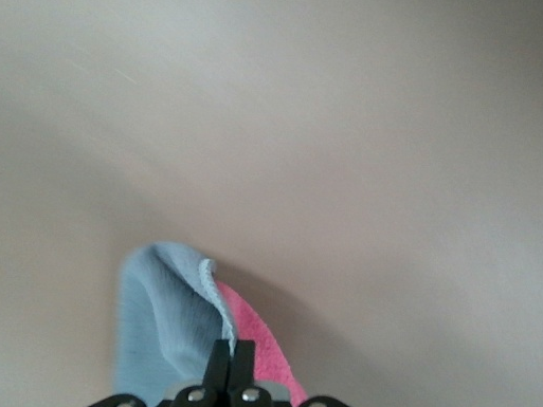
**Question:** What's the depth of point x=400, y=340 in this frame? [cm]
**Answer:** 30.8 centimeters.

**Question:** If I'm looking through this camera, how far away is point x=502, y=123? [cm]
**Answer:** 29.1 centimeters.

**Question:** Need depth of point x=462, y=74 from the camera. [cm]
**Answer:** 29.1 centimeters.

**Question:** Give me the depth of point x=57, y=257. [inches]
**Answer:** 12.9 inches.

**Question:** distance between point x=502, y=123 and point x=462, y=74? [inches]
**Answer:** 1.7 inches.

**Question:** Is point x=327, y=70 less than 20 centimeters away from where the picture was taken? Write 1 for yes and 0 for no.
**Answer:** 0

